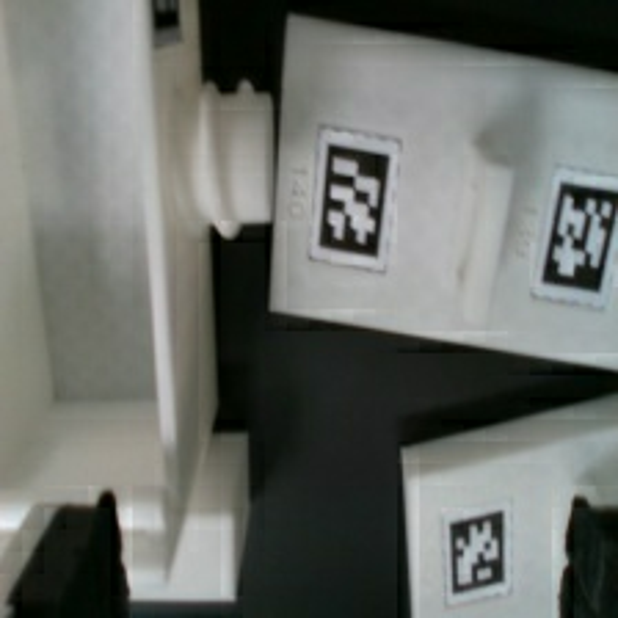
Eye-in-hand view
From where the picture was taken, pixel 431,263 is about 161 mm away.
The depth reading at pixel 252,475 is 190 mm.
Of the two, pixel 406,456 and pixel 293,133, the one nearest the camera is pixel 293,133.
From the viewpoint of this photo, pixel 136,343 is 173 mm away.
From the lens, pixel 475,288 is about 155 mm away.
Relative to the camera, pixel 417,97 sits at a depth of 148 mm.
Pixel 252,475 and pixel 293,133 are 87 mm apart.
